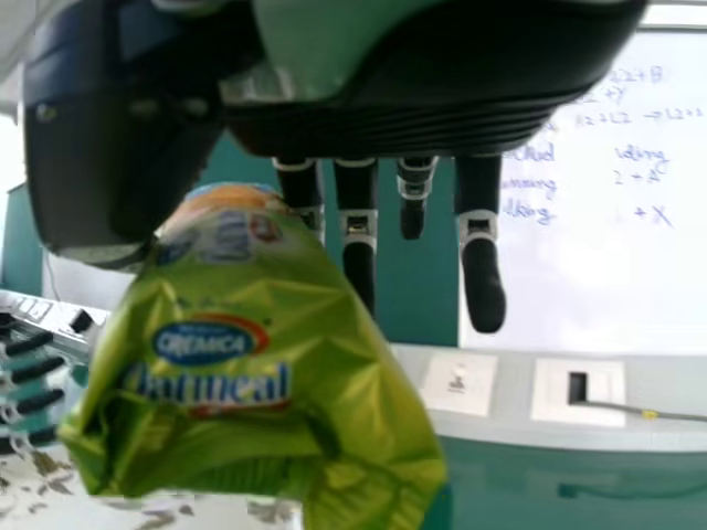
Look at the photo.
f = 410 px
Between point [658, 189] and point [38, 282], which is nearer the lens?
Point [658, 189].
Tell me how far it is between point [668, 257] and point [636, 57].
Approximately 29.9 cm.
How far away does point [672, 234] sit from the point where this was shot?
47.7 cm, roughly.
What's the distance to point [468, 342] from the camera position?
58.5 cm, roughly.
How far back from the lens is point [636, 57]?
Maybe 50.2 cm.
